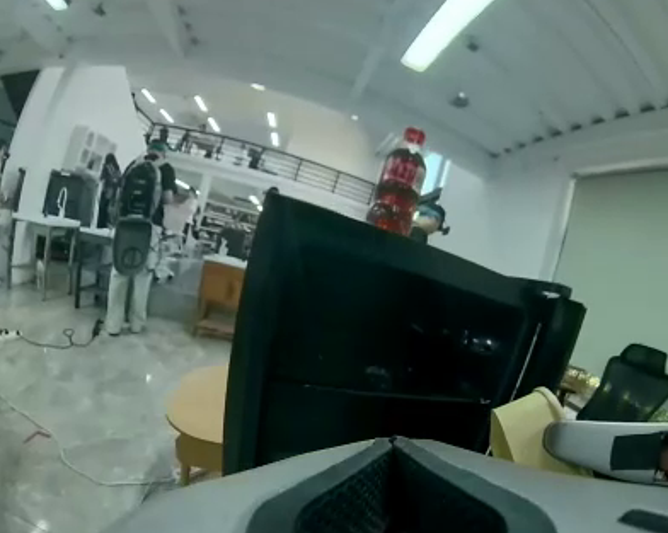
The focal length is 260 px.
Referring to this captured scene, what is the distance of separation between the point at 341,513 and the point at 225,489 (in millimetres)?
37

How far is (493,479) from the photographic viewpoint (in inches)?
2.04

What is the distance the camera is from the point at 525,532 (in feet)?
0.09

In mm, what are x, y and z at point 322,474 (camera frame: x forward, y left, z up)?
(66, 6, -65)

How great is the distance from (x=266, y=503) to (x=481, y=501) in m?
0.06

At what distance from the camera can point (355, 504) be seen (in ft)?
0.21

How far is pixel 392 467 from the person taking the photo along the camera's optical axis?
80mm

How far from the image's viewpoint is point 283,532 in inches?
1.57

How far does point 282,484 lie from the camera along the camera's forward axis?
0.200 feet

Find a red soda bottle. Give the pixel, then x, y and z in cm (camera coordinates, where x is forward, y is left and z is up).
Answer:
(401, 184), at (30.4, -7.8, 10.1)

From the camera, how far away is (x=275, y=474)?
0.07m

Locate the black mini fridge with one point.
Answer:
(375, 338)

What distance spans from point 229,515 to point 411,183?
1.079 ft

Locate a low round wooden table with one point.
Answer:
(207, 412)

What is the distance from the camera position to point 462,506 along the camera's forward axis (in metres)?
0.05

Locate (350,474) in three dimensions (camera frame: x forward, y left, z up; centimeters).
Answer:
(6.6, -0.3, -6.5)

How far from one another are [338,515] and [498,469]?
5.5cm
